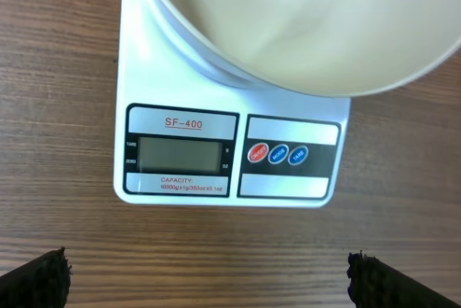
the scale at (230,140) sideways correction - right: 1.0 cm
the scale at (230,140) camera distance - 19.2 cm
